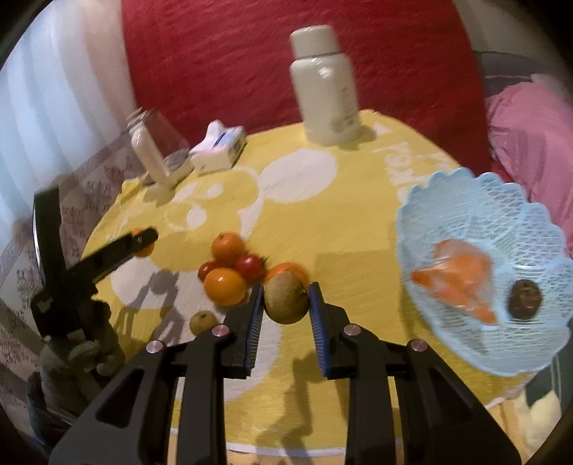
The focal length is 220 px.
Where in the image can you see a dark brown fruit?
(525, 299)

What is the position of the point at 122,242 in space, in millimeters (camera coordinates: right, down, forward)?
(-146, 7, 160)

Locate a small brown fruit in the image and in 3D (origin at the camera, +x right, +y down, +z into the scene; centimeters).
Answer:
(201,321), at (-7.7, 8.1, 18.4)

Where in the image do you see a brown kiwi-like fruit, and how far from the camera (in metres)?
(287, 302), 0.112 metres

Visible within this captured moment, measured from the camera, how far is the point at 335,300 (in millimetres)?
191

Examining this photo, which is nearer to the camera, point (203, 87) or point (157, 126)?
point (157, 126)

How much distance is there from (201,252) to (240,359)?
0.241 metres

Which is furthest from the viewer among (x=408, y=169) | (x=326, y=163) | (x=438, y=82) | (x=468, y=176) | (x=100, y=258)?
(x=438, y=82)

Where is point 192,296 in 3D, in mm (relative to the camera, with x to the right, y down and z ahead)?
(-108, 73, 236)

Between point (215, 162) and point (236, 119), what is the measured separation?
0.554 m

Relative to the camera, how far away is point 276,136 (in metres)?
0.495

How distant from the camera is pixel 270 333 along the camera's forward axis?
7.26 inches

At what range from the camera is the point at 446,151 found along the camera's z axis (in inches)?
30.52

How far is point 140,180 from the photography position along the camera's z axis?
457 millimetres

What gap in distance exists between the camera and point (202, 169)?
1.494 ft

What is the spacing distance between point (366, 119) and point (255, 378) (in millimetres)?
549

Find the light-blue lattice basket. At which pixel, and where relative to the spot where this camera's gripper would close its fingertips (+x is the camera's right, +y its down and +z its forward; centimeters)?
[466,200], offset (20.7, -7.5, 5.7)

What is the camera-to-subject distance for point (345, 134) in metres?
0.392

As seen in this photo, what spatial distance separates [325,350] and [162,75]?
1.226 m

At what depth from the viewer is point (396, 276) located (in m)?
0.188

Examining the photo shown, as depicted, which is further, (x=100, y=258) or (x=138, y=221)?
(x=138, y=221)
